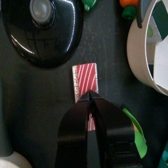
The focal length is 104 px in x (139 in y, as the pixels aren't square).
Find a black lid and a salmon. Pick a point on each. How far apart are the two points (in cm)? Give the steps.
Black lid: pixel (43, 31), depth ≈ 13.7 cm
Salmon: pixel (87, 81), depth ≈ 14.8 cm
Offset in the image plane ≈ 7.7 cm
Depth offset = 14.8 - 13.7 = 1.1 cm
Total distance = √(offset in the image plane² + depth offset²) = √(7.7² + 1.1²) = 7.8 cm
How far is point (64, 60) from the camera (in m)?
0.15
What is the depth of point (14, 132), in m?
0.16
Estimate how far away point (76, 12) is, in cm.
14.1
